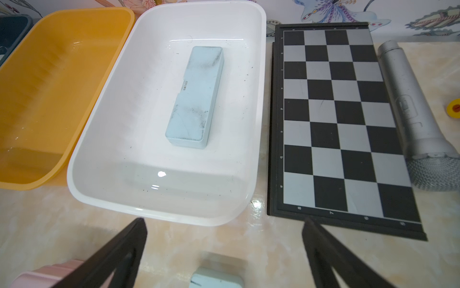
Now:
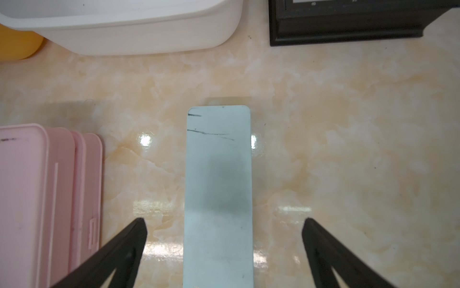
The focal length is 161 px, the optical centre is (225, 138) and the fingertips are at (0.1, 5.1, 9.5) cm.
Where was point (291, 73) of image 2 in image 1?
[283, 245]
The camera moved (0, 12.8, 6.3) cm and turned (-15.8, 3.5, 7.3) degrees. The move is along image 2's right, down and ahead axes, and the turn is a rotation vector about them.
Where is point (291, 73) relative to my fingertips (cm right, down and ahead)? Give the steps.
In image 1: (283, 245)
Lens distortion: small, but non-square pixels can throw off triangulation
Depth by eye ≈ 18.4 cm
Right of the camera ≈ 7.6 cm
Down from the camera ≈ -7.0 cm
From the fingertips = (right, down, depth) - fingertips = (7.6, -7.0, 18.4) - (0.1, 5.1, 9.5) = (7.5, -12.1, 8.9) cm
Would the fingertips close on that exact spot? no
